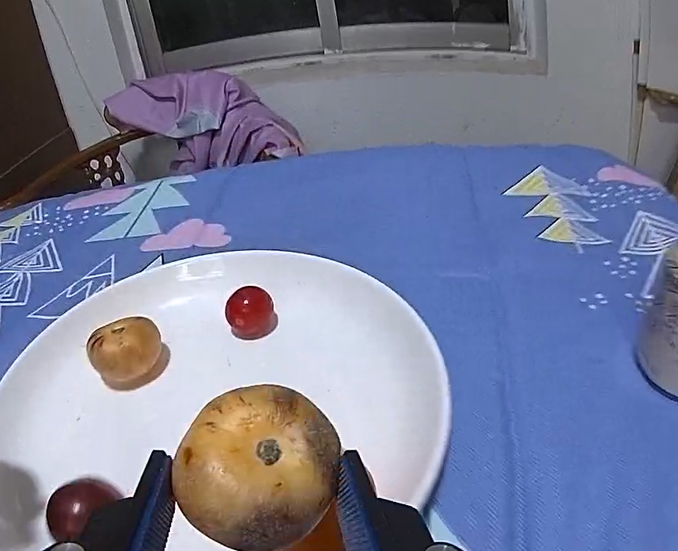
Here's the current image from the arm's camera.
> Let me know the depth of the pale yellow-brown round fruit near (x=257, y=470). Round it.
Maybe 10 cm.
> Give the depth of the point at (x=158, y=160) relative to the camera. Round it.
131 cm from the camera.
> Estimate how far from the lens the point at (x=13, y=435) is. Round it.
The depth is 22 cm.
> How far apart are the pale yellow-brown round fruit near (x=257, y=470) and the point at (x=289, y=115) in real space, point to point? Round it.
Straight line: 130 cm.
